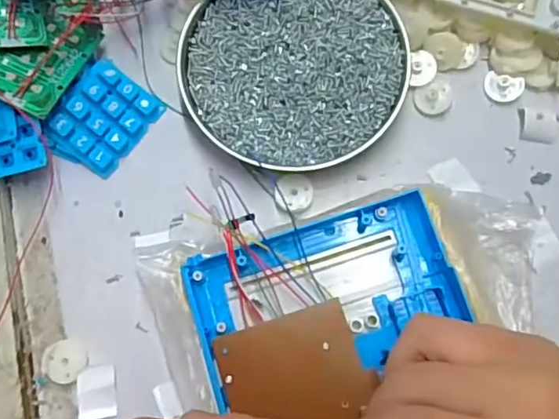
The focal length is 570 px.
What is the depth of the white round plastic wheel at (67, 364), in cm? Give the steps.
Opposite edges: (41, 362), (88, 362)
Actual size: about 2.6 cm
Apparent size = 88 - 41 = 47 px
Distance from the camera = focal length * actual size / apparent size = 570 * 2.6 / 47 = 31.5 cm
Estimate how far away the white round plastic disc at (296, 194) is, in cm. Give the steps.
Opposite edges: (293, 174), (293, 214)
Actual size: about 2.4 cm
Apparent size = 214 - 174 = 40 px
Distance from the camera = focal length * actual size / apparent size = 570 * 2.4 / 40 = 34.2 cm
